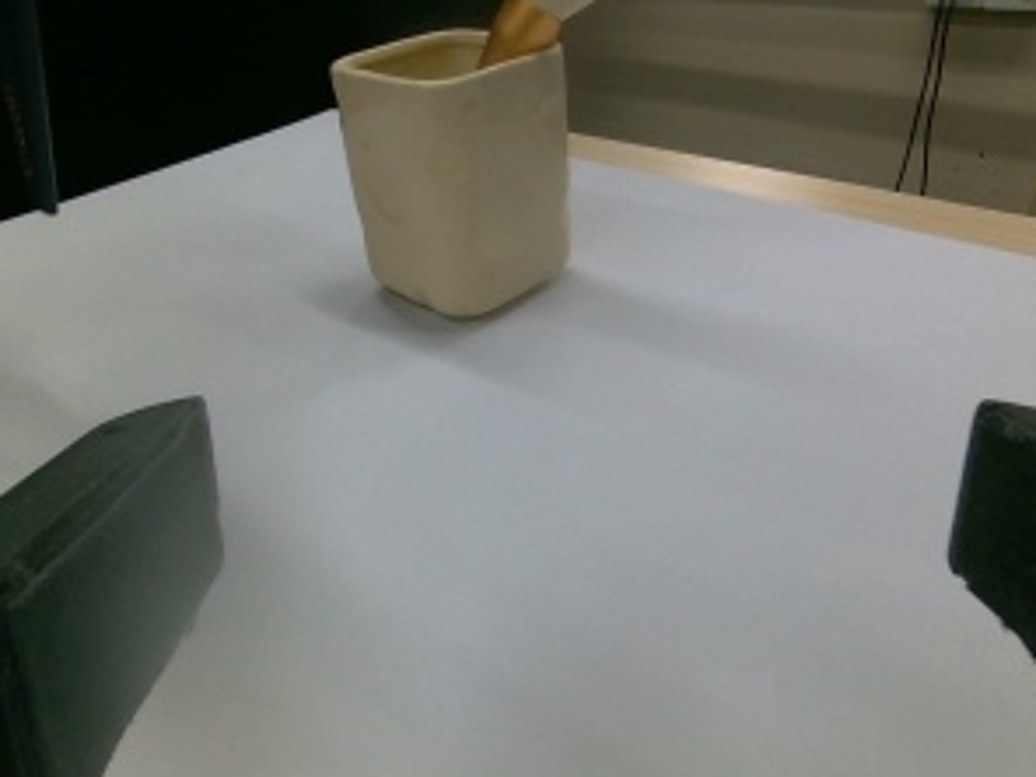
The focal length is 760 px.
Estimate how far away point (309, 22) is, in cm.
106.7
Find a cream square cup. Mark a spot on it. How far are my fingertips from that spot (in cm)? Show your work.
Where the fingertips would meet: pixel (573, 417), depth ≈ 11.2 cm
Cream square cup: pixel (456, 124), depth ≈ 29.4 cm
Forward = object depth − fingertip depth = 29.4 − 11.2 = 18.2 cm
Right of the fingertips ≈ -3.1 cm
Down from the fingertips ≈ -10.3 cm
Total distance = √(forward² + right² + down²) = √(18.2² + (-3.1)² + (-10.3)²) = 21.1 cm
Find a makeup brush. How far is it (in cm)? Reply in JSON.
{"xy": [526, 8], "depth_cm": 30.6}
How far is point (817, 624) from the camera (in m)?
0.204
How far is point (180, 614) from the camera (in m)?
0.077
